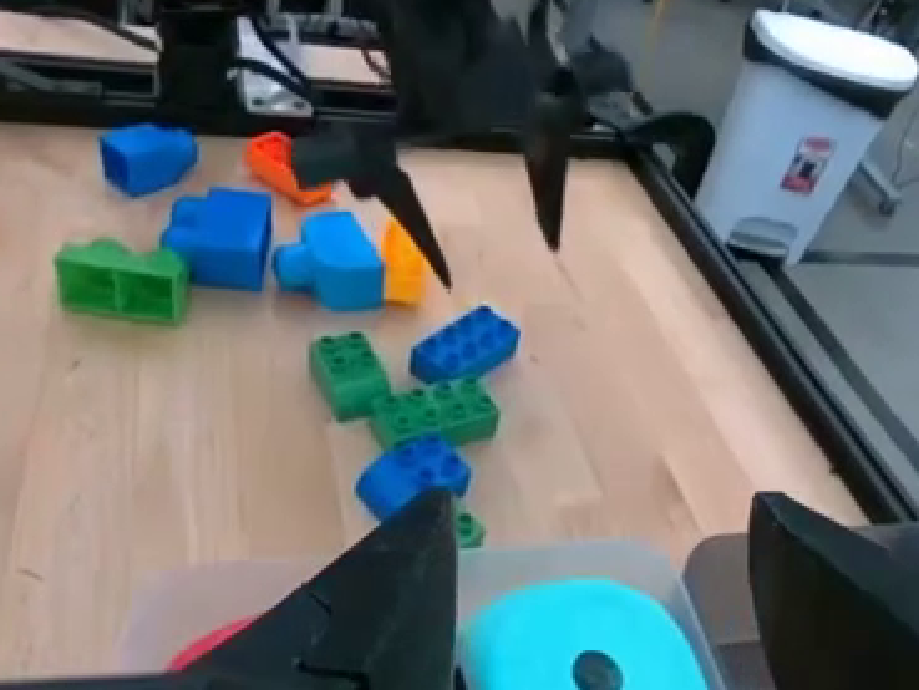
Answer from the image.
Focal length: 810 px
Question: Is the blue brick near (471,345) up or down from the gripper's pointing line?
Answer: down

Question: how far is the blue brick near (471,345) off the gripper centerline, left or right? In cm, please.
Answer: 4.8 cm to the left

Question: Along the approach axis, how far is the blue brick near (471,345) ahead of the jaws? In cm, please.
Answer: 35.7 cm

